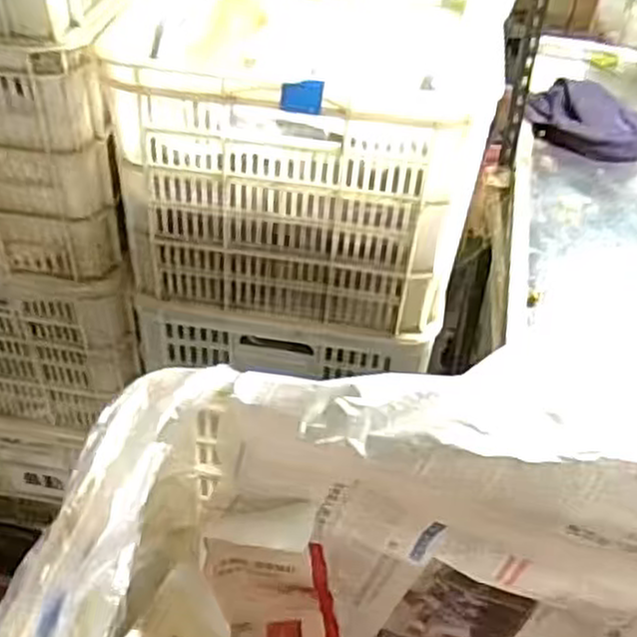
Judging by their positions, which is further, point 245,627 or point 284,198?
point 284,198

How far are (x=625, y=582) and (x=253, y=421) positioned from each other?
0.352m

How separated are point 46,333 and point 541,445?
0.744 metres

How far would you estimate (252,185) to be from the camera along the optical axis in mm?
878

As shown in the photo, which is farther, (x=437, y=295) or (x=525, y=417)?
(x=437, y=295)

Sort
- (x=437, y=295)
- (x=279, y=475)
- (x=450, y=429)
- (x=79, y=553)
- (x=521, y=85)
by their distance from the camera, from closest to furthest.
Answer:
(x=79, y=553)
(x=450, y=429)
(x=279, y=475)
(x=437, y=295)
(x=521, y=85)

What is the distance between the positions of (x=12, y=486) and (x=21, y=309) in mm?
490

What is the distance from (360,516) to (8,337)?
2.188ft

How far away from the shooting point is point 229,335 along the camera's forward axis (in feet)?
3.392

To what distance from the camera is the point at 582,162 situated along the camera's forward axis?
48.76 inches

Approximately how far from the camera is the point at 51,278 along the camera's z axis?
1001mm

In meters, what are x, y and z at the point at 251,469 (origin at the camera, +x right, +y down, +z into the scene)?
(-0.062, 0.140, 0.691)

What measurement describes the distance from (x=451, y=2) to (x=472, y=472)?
2.270 ft

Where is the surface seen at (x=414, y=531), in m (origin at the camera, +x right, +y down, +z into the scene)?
(0.087, 0.193, 0.681)

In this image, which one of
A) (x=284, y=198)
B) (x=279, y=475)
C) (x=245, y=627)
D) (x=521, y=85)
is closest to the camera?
(x=279, y=475)

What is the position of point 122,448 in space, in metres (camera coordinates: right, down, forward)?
(-0.154, 0.103, 0.586)

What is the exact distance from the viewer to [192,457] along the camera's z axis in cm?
72.2

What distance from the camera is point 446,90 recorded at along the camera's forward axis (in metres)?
0.893

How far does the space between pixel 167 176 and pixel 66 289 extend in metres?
0.246

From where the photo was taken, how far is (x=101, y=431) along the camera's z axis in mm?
600

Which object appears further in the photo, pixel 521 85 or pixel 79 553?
pixel 521 85

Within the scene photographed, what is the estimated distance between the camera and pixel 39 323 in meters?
1.060

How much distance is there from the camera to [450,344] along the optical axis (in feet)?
4.169
